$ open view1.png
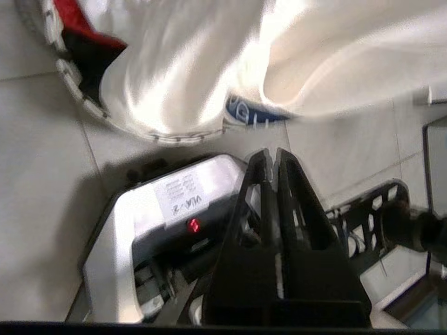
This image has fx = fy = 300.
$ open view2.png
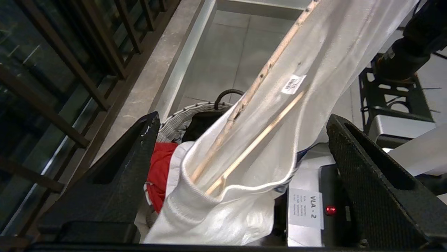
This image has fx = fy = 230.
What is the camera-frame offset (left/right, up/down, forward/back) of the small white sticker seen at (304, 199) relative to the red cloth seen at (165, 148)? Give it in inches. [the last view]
right 15.2 inches, down 5.7 inches, forward 0.5 inches

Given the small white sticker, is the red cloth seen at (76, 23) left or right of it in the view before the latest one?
left

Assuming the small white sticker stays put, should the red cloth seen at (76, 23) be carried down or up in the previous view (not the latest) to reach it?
down

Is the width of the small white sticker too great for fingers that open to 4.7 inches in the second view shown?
no

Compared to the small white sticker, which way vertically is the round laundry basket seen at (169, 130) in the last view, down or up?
up

